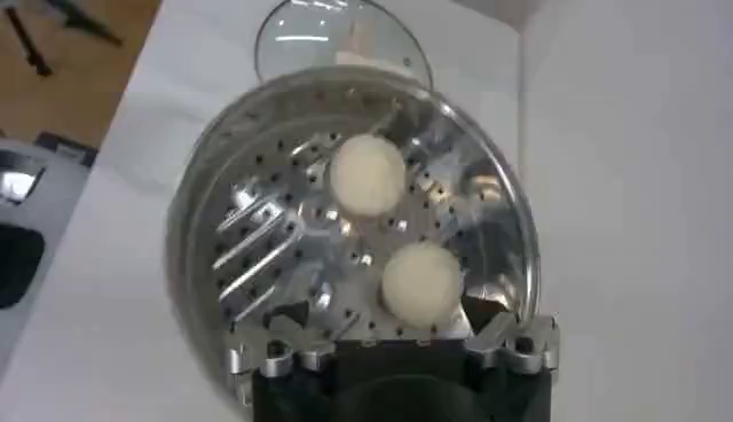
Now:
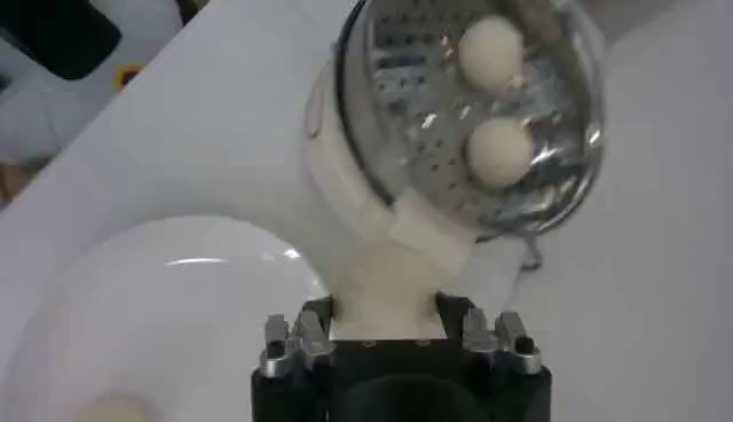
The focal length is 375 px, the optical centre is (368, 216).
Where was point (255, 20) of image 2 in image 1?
[120, 227]
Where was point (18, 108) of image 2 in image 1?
out of view
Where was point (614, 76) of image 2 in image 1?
[538, 66]
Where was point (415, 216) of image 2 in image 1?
out of view
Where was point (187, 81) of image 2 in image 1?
[68, 338]
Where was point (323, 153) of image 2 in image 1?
hidden
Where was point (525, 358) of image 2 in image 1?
on the gripper
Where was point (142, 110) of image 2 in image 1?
[26, 400]
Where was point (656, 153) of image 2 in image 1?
[611, 160]
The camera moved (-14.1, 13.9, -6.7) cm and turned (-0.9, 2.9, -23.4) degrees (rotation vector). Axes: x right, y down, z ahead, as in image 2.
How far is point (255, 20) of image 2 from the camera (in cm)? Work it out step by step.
In image 1: (120, 227)
Lens distortion: small
With the camera's turn undone = (120, 227) rotated by (0.9, -2.9, 23.4) degrees = (110, 115)
Parallax in x = 110 - 255 = -145 px
Pixels from centre = 110 - 368 = -258 px
Depth = (focal length * move right - pixels from centre * move ahead) / parallax = (375 * (-14.1) - (-258) * (-6.7)) / (-145) = (-5287.5 - 1728.6) / (-145) = -7016.1 / (-145) = 48.4 cm
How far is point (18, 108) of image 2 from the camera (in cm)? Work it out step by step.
In image 1: out of view, so can't triangulate
Depth by eye: about 76.5 cm
